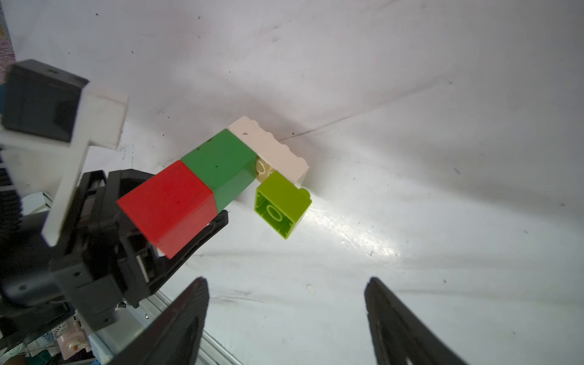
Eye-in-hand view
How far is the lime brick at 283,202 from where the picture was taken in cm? Looks like 12.6 cm.
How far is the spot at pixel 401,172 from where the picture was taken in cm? Looks like 13.3 cm.
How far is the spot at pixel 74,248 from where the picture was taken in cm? Looks like 12.0 cm.
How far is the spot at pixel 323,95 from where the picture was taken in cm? Looks like 14.3 cm.
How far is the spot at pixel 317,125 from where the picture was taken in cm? Looks like 15.0 cm.
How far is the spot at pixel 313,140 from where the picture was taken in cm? Looks like 15.4 cm.
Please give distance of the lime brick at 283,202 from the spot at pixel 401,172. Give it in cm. I'd say 7.9 cm.
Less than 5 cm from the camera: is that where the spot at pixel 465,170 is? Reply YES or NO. NO
